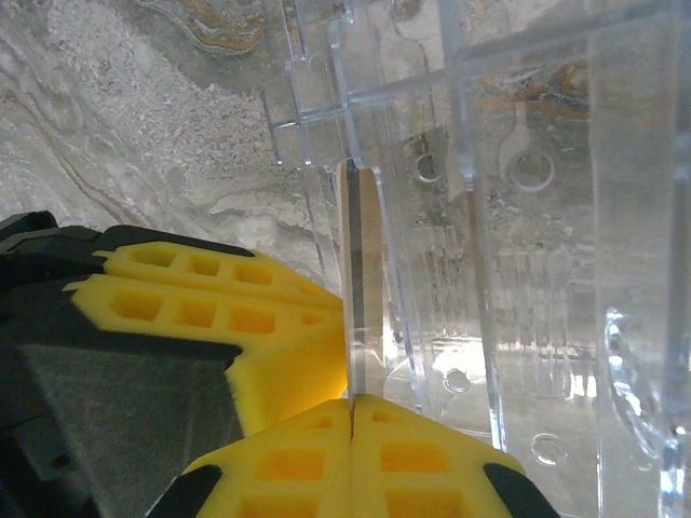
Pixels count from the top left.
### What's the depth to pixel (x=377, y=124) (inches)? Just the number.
6.0

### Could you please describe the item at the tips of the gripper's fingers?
A thin, flat beige piece with a dark stripe

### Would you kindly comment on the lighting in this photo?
The scene is fairly evenly lit, with bright reflections shining off the clear plastic.

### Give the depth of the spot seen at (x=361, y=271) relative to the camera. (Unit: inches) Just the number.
3.6

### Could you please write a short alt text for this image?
Yellow gripper fingers reach toward a thin, flat piece standing in a clear plastic holder on a marbled surface.

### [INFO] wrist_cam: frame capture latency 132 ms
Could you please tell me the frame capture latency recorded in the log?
132 ms

